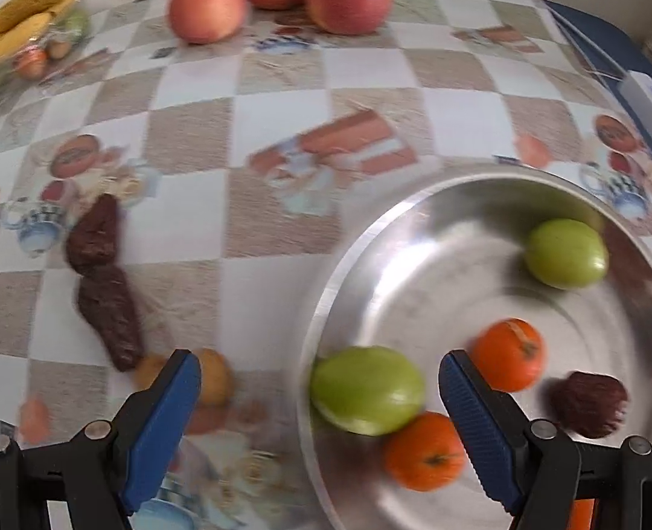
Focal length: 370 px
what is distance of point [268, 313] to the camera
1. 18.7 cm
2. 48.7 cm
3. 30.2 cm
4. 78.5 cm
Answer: 1. 18.7 cm
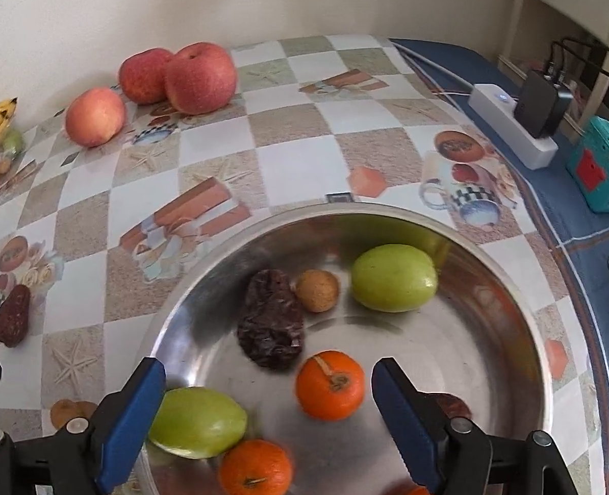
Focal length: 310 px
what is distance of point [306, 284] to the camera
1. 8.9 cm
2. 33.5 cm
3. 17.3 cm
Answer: 3. 17.3 cm
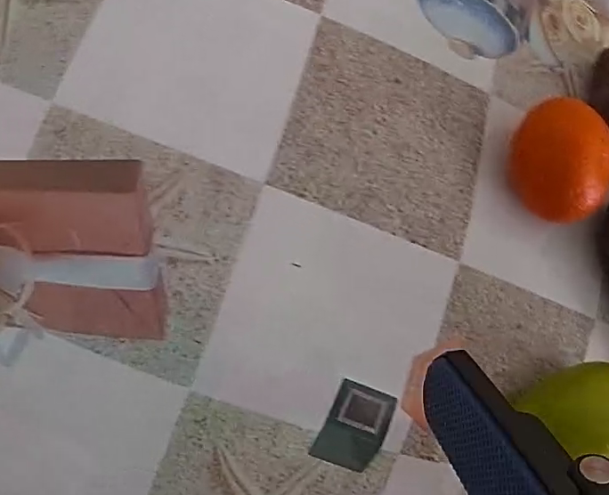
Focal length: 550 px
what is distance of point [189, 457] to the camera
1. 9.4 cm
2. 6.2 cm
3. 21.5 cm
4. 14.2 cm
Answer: 4. 14.2 cm
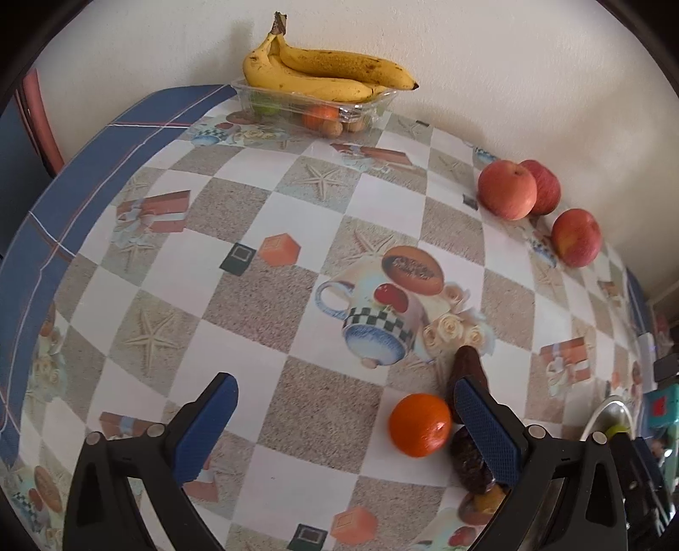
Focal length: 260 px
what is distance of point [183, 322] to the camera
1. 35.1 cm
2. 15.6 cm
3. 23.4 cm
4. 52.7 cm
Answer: 2. 15.6 cm
